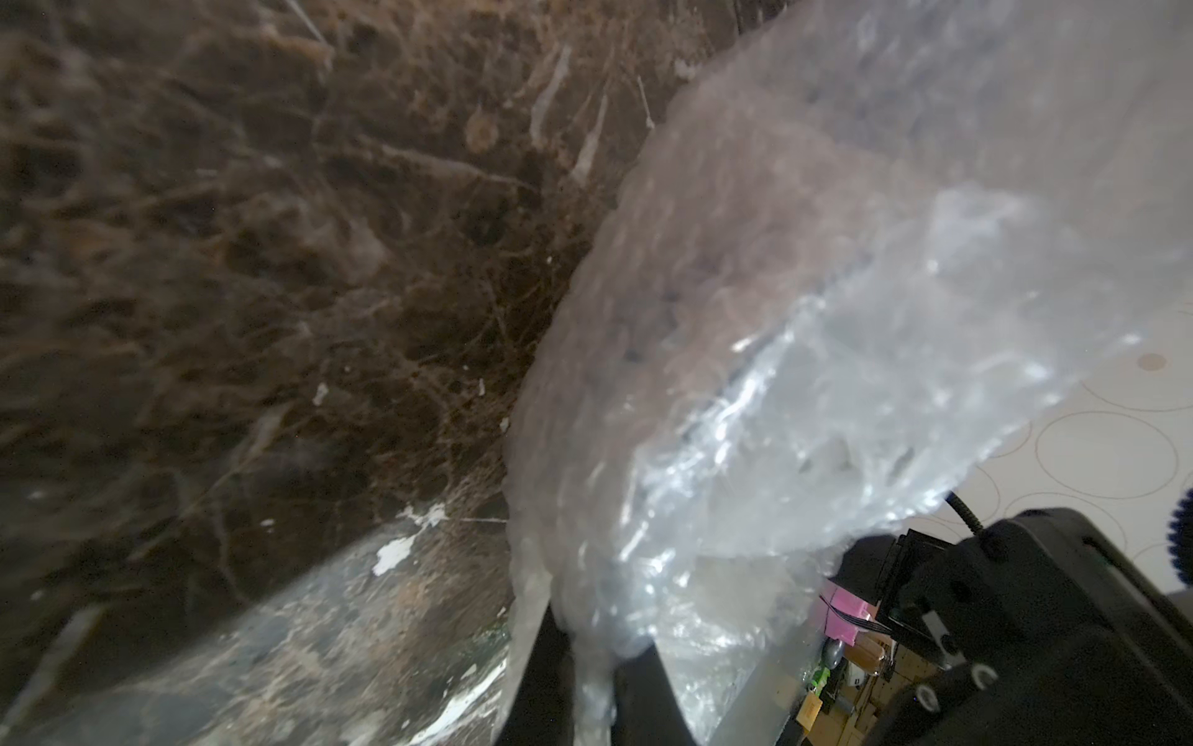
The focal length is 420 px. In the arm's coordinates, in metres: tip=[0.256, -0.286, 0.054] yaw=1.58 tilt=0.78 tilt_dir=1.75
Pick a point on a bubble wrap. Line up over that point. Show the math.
Bubble wrap: pixel (963, 224)
Going straight down, the gripper lands at: (491, 518)
Offset right in the picture ≈ 0.013 m
Offset up in the picture ≈ 0.079 m
Picture right, in the arm's axes = (cos(yaw), sin(yaw)) = (cos(1.58), sin(1.58)) = (-0.009, 1.000)
Picture up, in the arm's axes = (-sin(yaw), cos(yaw)) = (-1.000, -0.009)
Move = offset right * picture right + offset up * picture up = 0.013 * (-0.009, 1.000) + 0.079 * (-1.000, -0.009) = (-0.079, 0.012) m
Goal = tip + move = (0.256, -0.286) + (-0.079, 0.012) = (0.177, -0.274) m
Distance to move = sqrt((-0.079)^2 + 0.012^2) = 0.080 m
Already lined up (within 0.02 m)? 0.080 >= 0.02, so no
